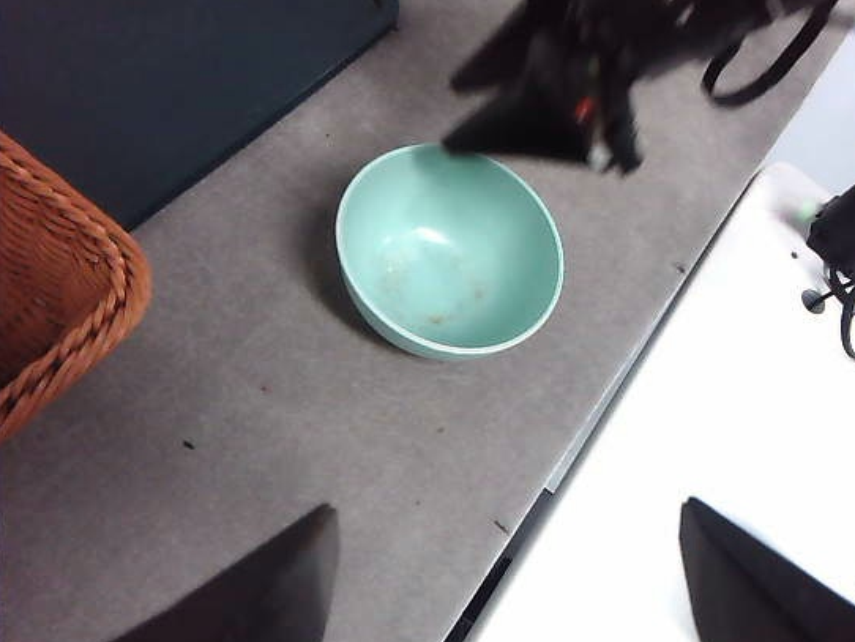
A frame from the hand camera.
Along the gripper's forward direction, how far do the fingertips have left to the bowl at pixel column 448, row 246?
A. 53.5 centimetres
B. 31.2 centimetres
B.
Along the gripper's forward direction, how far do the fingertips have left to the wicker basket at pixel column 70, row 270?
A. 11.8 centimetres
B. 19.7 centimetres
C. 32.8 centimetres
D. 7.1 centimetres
B.
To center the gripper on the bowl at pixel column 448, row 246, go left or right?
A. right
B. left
B.
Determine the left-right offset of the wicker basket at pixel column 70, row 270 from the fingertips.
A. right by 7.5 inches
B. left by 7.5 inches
B.
